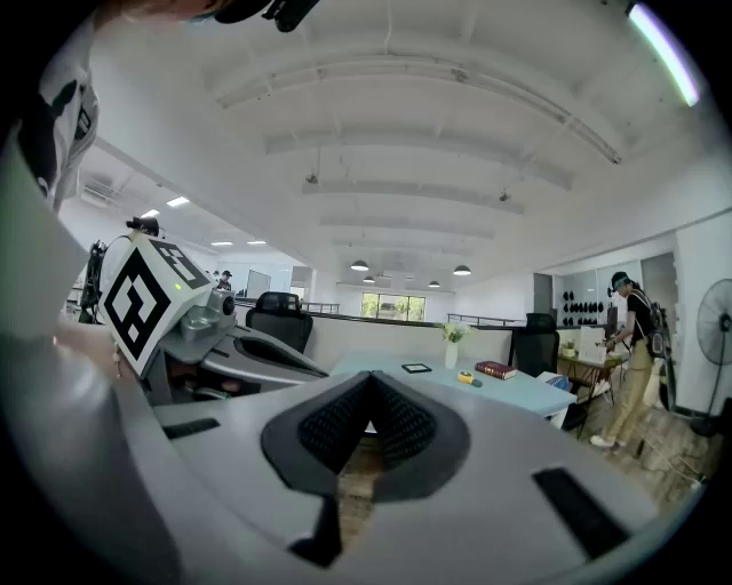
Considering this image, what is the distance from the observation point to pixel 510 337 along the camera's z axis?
123.8cm

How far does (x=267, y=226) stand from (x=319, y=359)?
3.130 meters

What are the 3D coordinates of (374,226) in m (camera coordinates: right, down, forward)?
(0.053, -1.778, 4.791)

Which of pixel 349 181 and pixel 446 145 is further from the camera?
pixel 349 181

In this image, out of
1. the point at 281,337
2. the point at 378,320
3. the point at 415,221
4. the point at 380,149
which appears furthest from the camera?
the point at 415,221

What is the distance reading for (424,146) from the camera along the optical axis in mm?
2088

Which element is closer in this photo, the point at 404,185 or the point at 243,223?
the point at 243,223

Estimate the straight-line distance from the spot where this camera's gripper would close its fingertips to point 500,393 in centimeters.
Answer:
92.1

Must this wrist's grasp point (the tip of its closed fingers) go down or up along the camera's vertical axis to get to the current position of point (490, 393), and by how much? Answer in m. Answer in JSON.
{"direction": "down", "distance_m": 0.441}

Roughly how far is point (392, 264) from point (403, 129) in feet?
16.009

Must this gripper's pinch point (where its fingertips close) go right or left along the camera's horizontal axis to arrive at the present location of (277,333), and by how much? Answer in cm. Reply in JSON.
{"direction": "left", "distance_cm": 68.1}

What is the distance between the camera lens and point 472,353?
49.41 inches

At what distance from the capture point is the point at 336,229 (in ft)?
16.555

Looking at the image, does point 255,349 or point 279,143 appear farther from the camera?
point 279,143

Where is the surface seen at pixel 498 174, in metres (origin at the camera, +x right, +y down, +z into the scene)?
(2.296, -2.098, 2.395)

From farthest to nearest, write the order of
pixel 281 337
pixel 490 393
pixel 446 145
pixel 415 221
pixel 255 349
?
pixel 415 221 > pixel 446 145 > pixel 281 337 > pixel 490 393 > pixel 255 349

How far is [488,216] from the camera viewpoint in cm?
369.8

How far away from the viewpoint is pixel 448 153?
2.274 metres

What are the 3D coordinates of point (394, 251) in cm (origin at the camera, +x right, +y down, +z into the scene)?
(76.4, -131.4, 607.5)

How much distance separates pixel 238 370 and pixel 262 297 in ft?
4.201

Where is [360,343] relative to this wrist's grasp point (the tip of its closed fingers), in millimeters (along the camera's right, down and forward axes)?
(-85, 375, 1196)

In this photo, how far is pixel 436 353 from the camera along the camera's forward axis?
4.146 feet

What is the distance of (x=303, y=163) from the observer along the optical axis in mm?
2652

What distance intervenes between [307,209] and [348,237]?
5.234 feet

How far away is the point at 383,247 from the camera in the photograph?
5648 millimetres

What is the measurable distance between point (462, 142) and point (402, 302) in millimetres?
5687

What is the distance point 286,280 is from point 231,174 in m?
3.789
